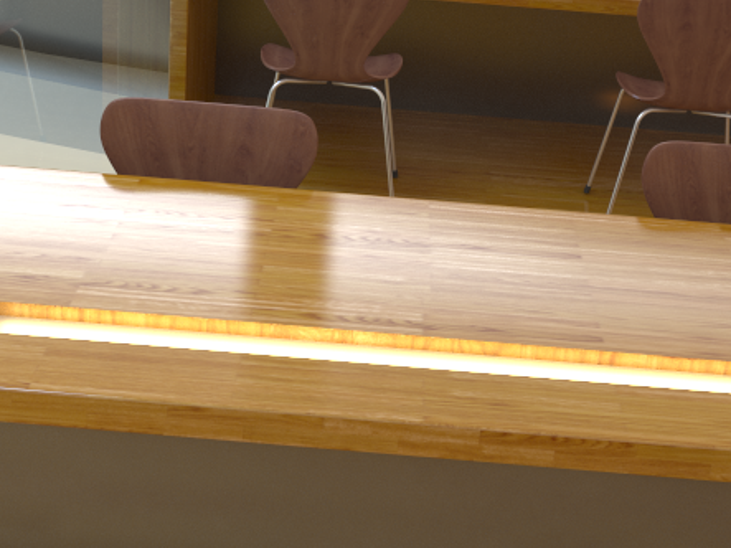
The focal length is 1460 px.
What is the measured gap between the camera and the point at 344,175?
429cm

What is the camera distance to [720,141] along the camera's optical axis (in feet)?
15.9

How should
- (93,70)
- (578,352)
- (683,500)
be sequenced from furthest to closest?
(93,70) > (578,352) > (683,500)

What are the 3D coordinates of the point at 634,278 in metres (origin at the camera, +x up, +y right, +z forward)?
(-0.01, 0.42, 2.27)

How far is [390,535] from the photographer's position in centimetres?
190

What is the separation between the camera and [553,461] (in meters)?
1.83

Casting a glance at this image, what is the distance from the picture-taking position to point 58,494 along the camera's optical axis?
189 cm

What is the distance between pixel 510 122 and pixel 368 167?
70 centimetres

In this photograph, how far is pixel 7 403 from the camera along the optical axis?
5.98 feet

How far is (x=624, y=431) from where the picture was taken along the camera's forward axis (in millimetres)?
1833

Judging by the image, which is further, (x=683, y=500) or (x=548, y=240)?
(x=548, y=240)

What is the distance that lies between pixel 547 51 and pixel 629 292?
106 inches

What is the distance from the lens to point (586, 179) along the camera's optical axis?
4.41 m

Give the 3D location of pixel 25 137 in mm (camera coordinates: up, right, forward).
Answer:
(292, -728, 3120)

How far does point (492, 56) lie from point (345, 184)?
88 centimetres

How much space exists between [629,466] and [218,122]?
1.11 metres

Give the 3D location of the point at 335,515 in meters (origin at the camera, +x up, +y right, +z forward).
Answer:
(-0.31, -0.04, 1.89)

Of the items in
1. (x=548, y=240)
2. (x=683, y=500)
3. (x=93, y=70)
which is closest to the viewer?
(x=683, y=500)

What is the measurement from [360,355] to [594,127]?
9.91ft

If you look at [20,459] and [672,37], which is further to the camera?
[672,37]

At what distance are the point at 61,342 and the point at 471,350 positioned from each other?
0.56 m

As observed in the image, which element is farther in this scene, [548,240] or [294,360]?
[548,240]

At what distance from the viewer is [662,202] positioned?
263 centimetres
